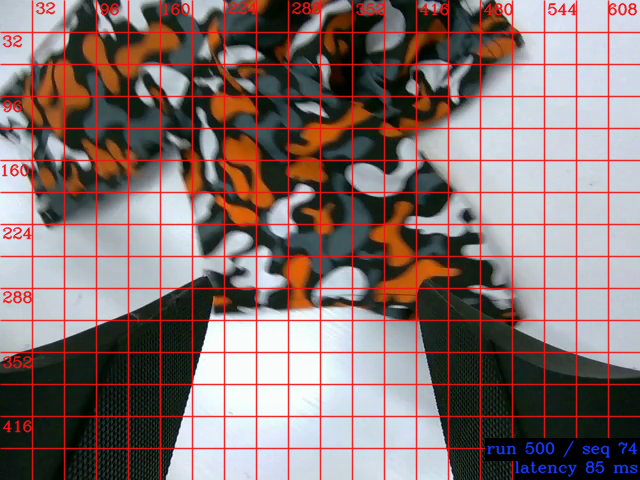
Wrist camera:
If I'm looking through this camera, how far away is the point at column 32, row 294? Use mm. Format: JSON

{"value_mm": 417}

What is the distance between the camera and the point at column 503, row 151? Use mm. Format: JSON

{"value_mm": 312}

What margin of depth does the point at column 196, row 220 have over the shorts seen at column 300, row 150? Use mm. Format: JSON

{"value_mm": 69}

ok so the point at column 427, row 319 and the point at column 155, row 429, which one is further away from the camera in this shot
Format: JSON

{"value": "point at column 427, row 319"}

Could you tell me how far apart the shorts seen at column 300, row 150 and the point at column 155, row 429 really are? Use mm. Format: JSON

{"value_mm": 233}

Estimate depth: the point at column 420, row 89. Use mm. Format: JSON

{"value_mm": 309}

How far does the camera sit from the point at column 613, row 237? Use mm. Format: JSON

{"value_mm": 291}

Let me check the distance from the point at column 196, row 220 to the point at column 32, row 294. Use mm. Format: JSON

{"value_mm": 213}

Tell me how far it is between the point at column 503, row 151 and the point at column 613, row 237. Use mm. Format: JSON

{"value_mm": 103}

